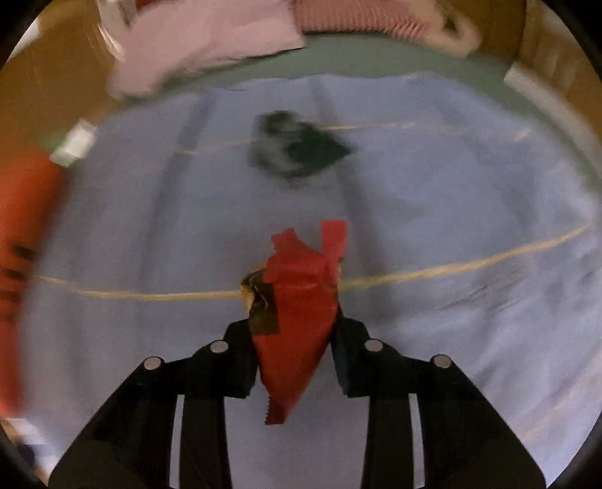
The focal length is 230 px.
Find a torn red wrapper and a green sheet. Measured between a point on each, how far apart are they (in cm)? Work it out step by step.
Torn red wrapper: at (301, 301), depth ≈ 9.4 cm
Green sheet: at (376, 60), depth ≈ 29.3 cm
Gap in the image plane ≈ 37.0 cm
Depth gap = 29.3 - 9.4 = 19.9 cm
Total distance = sqrt(gap in the image plane^2 + depth gap^2) = sqrt(37.0^2 + 19.9^2) = 42.0 cm
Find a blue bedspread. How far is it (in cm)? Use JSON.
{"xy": [451, 211], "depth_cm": 14.3}
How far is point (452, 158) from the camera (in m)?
0.166
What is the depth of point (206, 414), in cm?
4.8
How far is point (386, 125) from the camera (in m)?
0.196
